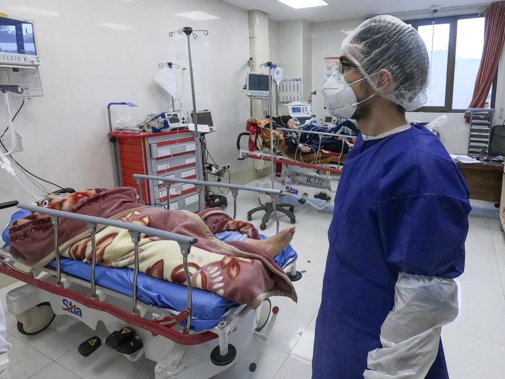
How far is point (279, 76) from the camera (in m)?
4.543
